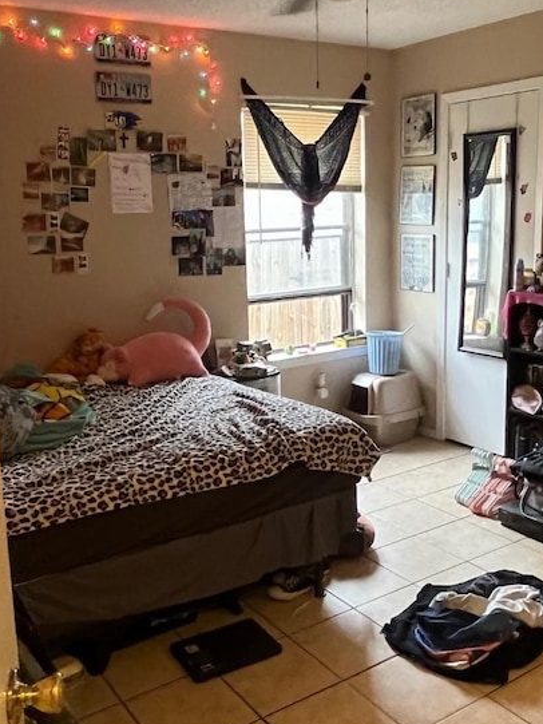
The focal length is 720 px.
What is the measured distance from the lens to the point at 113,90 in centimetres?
374

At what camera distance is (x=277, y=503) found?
2.86 m

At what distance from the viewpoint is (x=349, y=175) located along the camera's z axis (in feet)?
15.6

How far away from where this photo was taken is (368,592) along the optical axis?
10.0 ft

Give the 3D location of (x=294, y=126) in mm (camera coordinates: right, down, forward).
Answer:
(143, -1456, 4424)

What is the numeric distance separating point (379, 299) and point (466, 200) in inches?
37.2

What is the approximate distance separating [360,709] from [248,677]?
40cm

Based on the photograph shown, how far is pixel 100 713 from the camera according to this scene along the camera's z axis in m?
2.35

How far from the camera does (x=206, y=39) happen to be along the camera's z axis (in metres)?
4.01

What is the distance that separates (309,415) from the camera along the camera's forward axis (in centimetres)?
309

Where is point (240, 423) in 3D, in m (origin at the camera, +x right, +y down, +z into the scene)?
(-0.13, 0.25, 2.98)

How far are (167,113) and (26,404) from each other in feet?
6.31

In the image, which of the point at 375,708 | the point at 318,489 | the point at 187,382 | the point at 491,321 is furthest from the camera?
the point at 491,321

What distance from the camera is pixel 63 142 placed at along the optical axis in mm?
3648

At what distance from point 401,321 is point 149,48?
243cm

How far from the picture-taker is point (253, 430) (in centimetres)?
290

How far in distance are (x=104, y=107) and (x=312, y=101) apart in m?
1.36

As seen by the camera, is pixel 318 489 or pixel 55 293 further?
pixel 55 293

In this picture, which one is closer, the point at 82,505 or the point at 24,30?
the point at 82,505

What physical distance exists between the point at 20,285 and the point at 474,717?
2.77 metres

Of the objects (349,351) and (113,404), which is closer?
(113,404)

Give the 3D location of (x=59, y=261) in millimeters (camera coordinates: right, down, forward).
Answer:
(-1108, -526, 3733)

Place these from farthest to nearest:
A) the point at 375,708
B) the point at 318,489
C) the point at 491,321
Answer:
the point at 491,321 → the point at 318,489 → the point at 375,708
